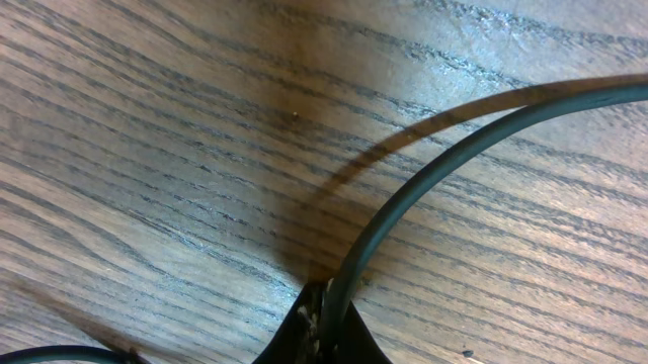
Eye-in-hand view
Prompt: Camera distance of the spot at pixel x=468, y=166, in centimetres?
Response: Approximately 8.1 centimetres

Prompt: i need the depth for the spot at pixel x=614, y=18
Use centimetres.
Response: Approximately 6.9 centimetres

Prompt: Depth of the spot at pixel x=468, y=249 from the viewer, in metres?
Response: Approximately 0.090 metres

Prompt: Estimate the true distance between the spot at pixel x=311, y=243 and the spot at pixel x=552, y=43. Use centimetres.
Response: Approximately 7.3 centimetres

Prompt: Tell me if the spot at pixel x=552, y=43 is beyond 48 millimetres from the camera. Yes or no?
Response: Yes

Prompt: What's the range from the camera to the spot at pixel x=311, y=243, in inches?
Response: Approximately 3.5 inches

